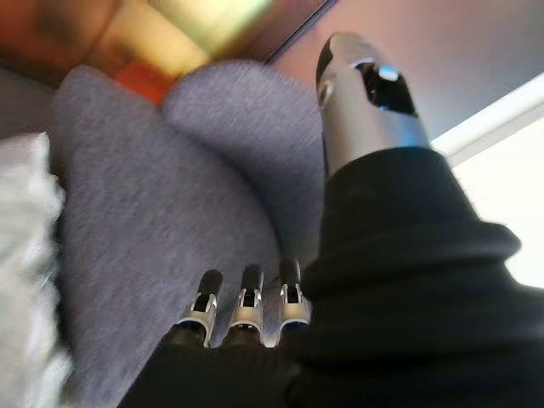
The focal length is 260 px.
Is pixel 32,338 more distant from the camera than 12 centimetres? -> yes
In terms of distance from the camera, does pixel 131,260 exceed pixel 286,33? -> no
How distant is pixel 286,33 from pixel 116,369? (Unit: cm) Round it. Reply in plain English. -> The direct distance between pixel 116,369 and pixel 286,33 works out to 121 centimetres.
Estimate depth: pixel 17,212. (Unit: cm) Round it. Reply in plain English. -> Pixel 17,212 is at a depth of 32 centimetres.
